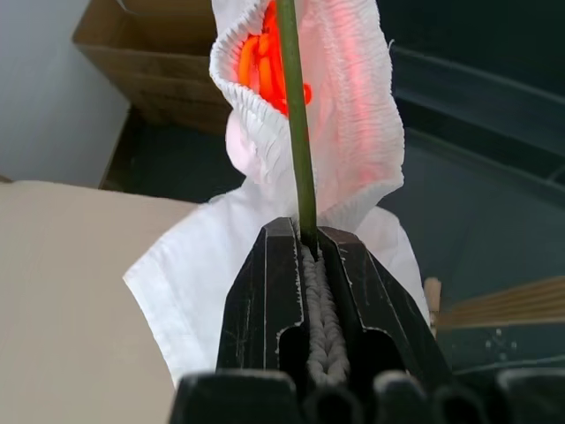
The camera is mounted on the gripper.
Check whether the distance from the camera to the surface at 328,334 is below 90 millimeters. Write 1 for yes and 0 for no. 1
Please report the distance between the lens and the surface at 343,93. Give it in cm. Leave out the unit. 11.9
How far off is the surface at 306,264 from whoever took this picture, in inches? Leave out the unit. 3.0
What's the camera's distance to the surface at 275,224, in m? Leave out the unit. 0.086
